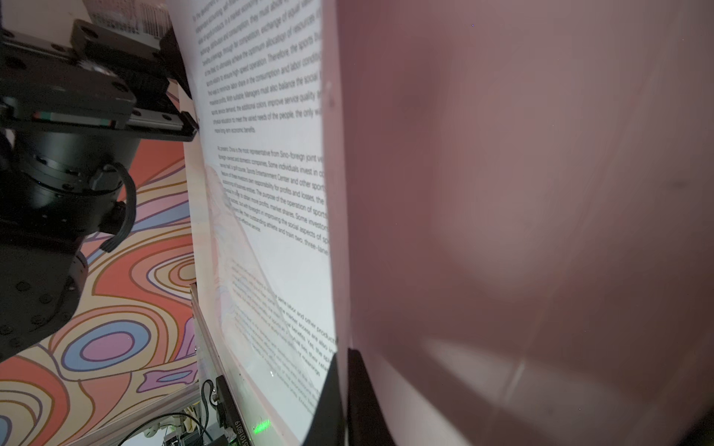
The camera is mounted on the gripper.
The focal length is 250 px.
[request] Hey, which is nearer the camera, point <114, 95> or point <256, 346>?
[reply] point <114, 95>
[request] depth of point <66, 427>
Report lengths in millimeters. Digits only.
[reply] 479
[request] Estimate depth: point <111, 222>. Report lengths in millimeters. Digits only.
[reply] 205
[request] How far into the scene is point <47, 288>, counting from the camera in millimeters? Digits only.
[reply] 169
